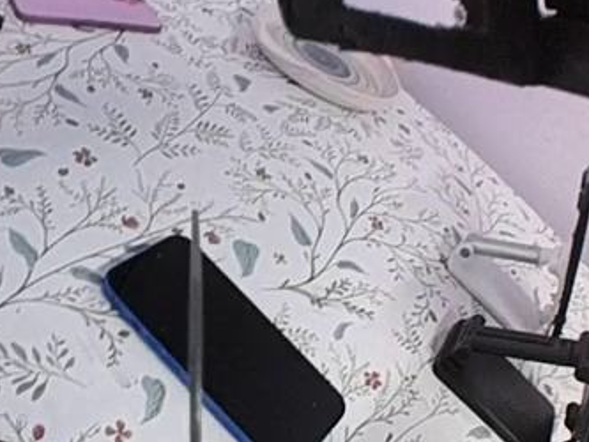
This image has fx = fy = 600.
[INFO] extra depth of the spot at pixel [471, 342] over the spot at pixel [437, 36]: 26.3 cm
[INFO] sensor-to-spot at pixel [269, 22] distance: 65.8 cm
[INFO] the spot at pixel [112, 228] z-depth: 34.8 cm
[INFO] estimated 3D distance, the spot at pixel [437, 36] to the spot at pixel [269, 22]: 54.2 cm
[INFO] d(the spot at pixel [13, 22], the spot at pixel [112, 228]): 23.9 cm
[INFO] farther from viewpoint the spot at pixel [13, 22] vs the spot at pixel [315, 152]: The spot at pixel [315, 152]
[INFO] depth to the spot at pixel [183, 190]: 40.6 cm
